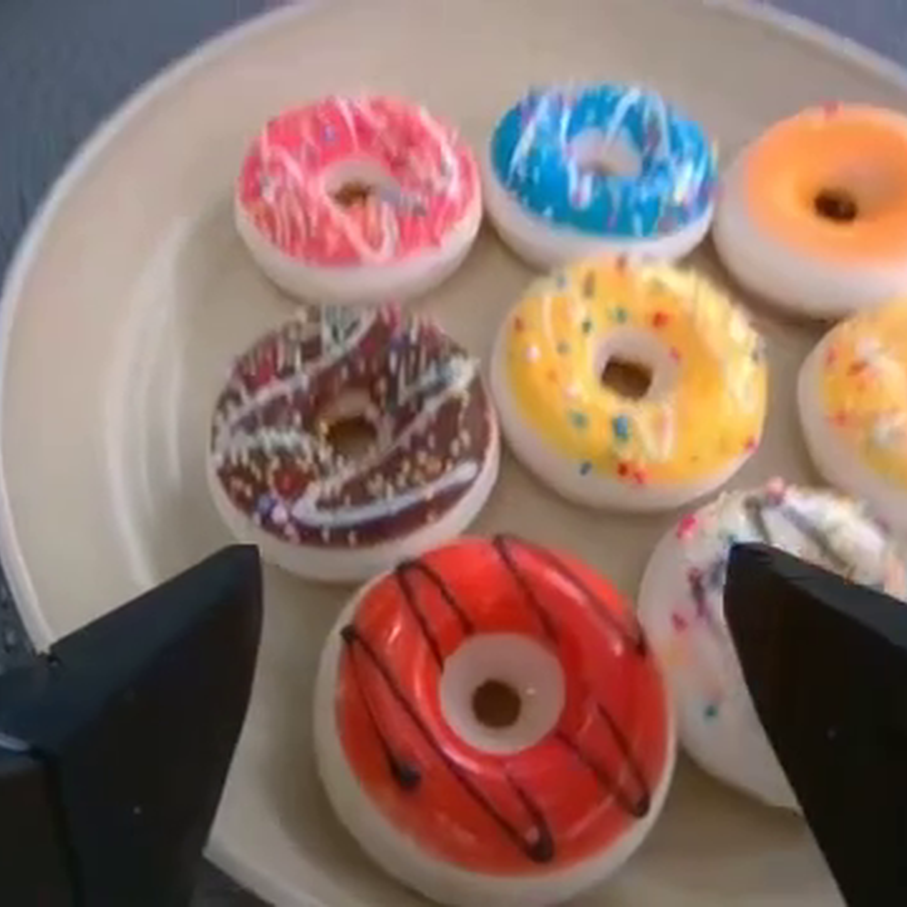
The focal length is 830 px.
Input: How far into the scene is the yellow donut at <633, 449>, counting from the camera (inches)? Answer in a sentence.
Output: The yellow donut at <633, 449> lies at roughly 5.3 in from the camera.
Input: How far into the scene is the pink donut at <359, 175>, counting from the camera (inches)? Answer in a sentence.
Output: The pink donut at <359, 175> lies at roughly 6.5 in from the camera.
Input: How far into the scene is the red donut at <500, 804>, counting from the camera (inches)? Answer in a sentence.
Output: The red donut at <500, 804> lies at roughly 4.1 in from the camera.
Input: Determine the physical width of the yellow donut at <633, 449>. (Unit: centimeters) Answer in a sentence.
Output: To grasp the yellow donut at <633, 449>, the gripper must open about 4.7 cm.
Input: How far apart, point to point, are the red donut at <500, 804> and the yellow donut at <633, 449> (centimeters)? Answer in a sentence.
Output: The distance from the red donut at <500, 804> to the yellow donut at <633, 449> is 6.0 cm.
